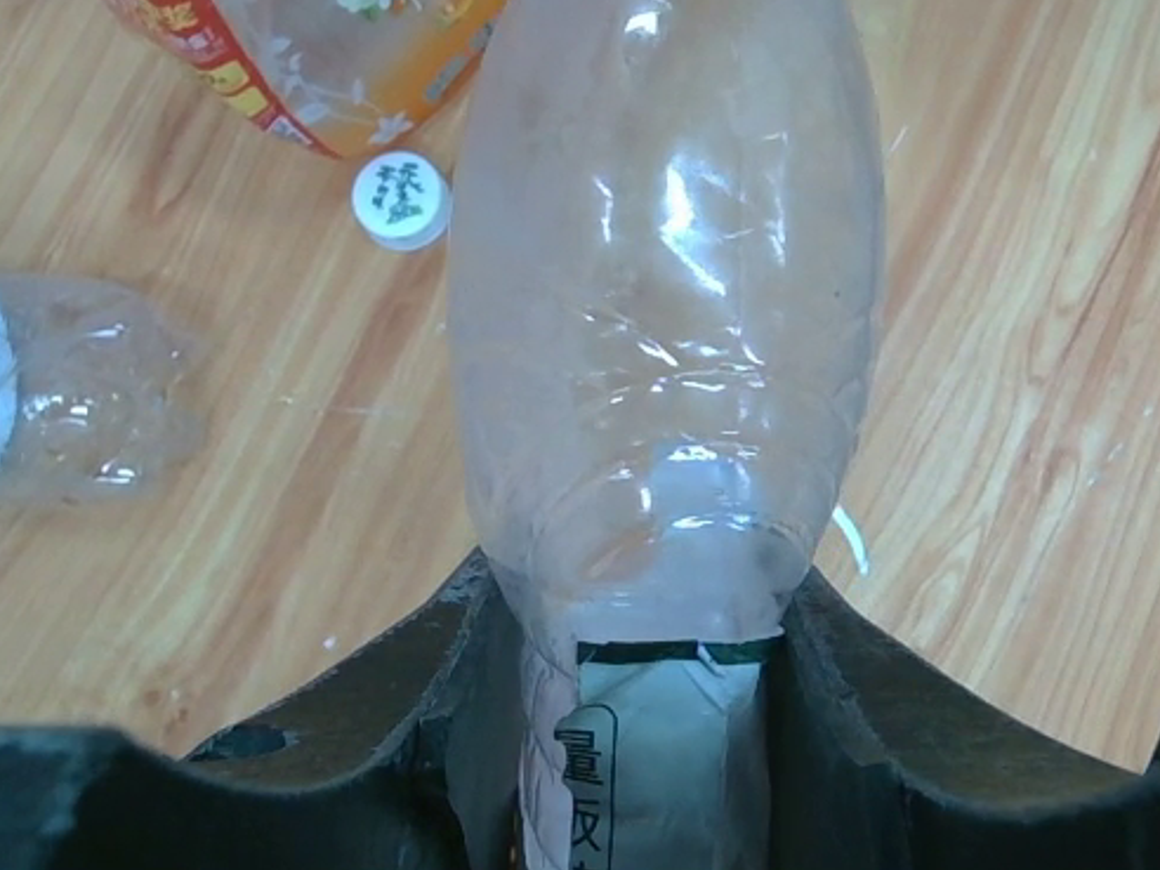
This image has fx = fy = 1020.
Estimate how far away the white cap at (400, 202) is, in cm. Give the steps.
True size ≈ 3.2 cm
Opposite edges: (400, 152), (400, 251)
Apparent size = 251 - 152 = 99 px
Depth = focal length * true size / apparent size = 1020 * 3.2 / 99 = 33.0 cm
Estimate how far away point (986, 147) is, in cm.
32.7
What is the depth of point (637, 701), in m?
0.098
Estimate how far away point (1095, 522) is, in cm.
30.7
